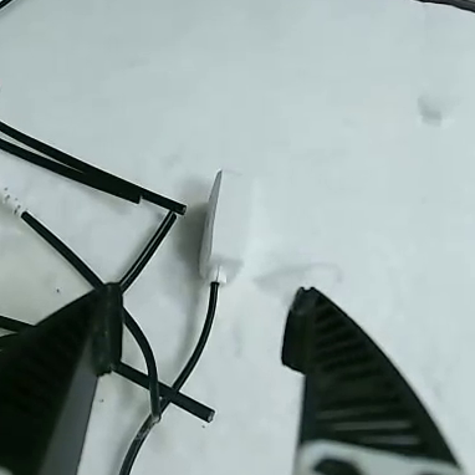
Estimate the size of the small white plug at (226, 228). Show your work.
Real size ≈ 5.5 cm
Edges: (218, 281), (236, 173)
Apparent size = √((236 − 218)² + (281 − 173)²) = 109 px
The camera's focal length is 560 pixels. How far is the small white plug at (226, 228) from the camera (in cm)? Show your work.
Depth = focal length × real size / apparent size = 560 × 5.5 / 109 = 28.3 cm
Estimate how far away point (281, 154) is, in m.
0.324
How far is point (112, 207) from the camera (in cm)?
29.2
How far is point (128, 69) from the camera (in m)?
0.346
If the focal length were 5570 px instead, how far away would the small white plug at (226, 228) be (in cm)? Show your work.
Depth = focal length × real size / apparent size = 5570 × 5.5 / 109 = 281.1 cm
